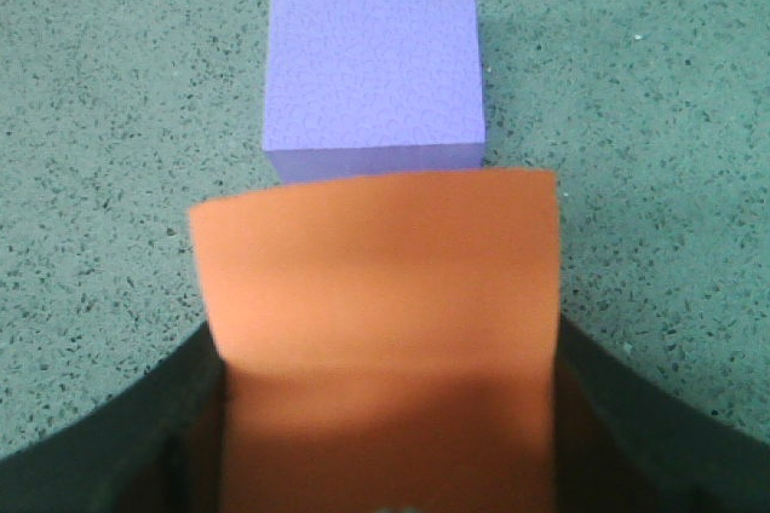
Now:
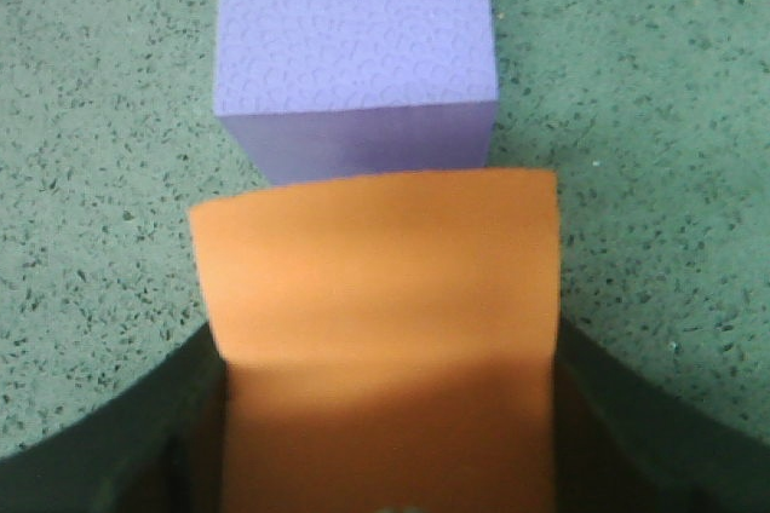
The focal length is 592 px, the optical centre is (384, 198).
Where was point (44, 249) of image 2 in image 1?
[97, 260]
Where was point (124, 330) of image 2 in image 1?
[166, 329]
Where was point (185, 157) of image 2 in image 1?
[221, 183]
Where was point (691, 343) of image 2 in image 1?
[642, 344]
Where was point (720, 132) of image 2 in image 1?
[668, 170]
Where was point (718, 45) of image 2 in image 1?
[668, 98]
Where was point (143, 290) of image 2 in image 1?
[183, 296]
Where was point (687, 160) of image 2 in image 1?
[640, 193]
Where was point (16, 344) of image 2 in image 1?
[72, 340]
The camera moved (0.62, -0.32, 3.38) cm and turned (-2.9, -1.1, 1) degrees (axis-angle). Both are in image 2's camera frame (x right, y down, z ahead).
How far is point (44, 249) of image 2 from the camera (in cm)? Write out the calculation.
In image 1: (97, 260)
Lens distortion: small
Without the rotation = (97, 260) rotated by (2.9, 1.1, -1) degrees = (113, 234)
Parallax in x = 113 - 44 = 69 px
Pixels from centre = 113 - 384 = -271 px
Depth = (focal length × move right - pixels from centre × move ahead) / parallax = (592 × 0.62 - (-271) × 3.38) / 69 = (367.04 - (-915.98)) / 69 = 1283.02 / 69 = 18.6 cm
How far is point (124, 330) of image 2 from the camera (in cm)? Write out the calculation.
In image 1: (166, 329)
Lens distortion: small
Without the rotation = (166, 329) rotated by (2.9, 1.1, -1) degrees = (183, 301)
Parallax in x = 183 - 124 = 59 px
Pixels from centre = 183 - 384 = -201 px
Depth = (focal length × move right - pixels from centre × move ahead) / parallax = (592 × 0.62 - (-201) × 3.38) / 59 = (367.04 - (-679.38)) / 59 = 1046.42 / 59 = 17.7 cm
